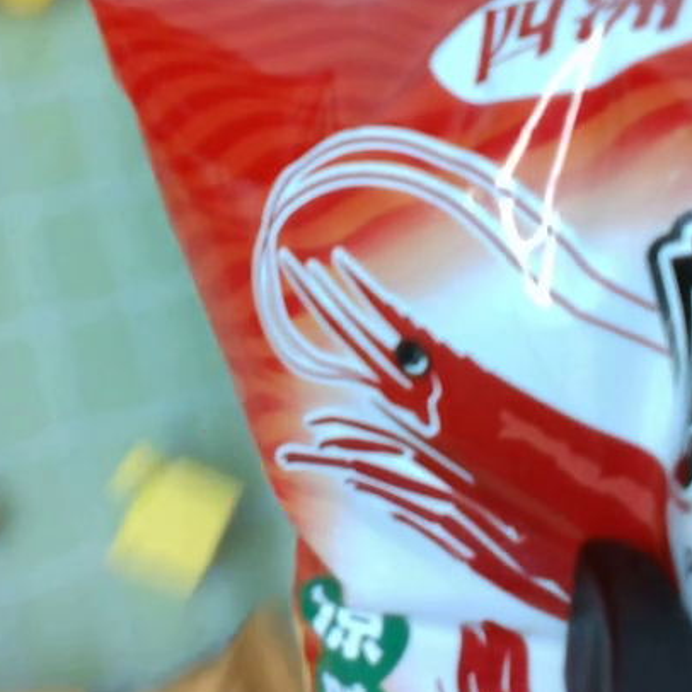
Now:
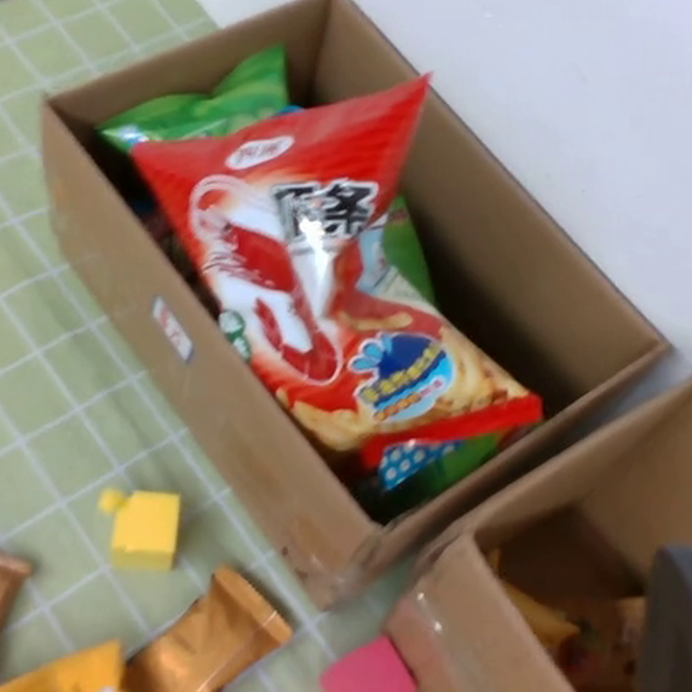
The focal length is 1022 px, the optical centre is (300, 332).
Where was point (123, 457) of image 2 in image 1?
[177, 399]
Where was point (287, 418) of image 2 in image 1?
hidden
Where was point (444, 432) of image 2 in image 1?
hidden
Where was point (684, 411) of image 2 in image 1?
out of view
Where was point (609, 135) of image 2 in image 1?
out of view
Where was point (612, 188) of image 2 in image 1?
out of view
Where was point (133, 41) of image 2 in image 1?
out of view
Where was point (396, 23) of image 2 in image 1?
out of view
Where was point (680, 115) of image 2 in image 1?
out of view
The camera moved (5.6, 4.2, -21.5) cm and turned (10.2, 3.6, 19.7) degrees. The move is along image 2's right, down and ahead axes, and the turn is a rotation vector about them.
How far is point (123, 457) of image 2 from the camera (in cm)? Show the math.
Same point in image 1: (177, 399)
Lens distortion: small
With the camera's turn undone = (177, 399) rotated by (-10.2, -3.6, -19.7) degrees = (170, 635)
Disparity in y = 635 - 457 = 178 px
Pixels from centre = 635 - 332 = 303 px
Depth = (focal length · move down - pixels from centre · move ahead) / disparity = (1022 · 4.2 - 303 · (-21.5)) / 178 = (4292.4 - (-6514.5)) / 178 = 10806.9 / 178 = 60.7 cm
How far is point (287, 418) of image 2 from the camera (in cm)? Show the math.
Same point in image 1: hidden, so can't triangulate
Estimated depth ≈ 49.7 cm
